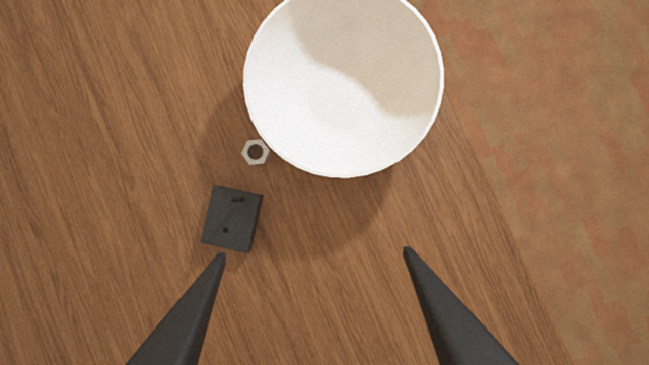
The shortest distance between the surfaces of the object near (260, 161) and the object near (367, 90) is 25 millimetres.
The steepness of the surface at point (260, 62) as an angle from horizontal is 66°.
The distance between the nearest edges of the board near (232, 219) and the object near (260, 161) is 28 millimetres.
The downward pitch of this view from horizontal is 86°.
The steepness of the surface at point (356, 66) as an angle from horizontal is 2°.
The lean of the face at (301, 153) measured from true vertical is 32°.
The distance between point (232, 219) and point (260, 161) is 66 millimetres.
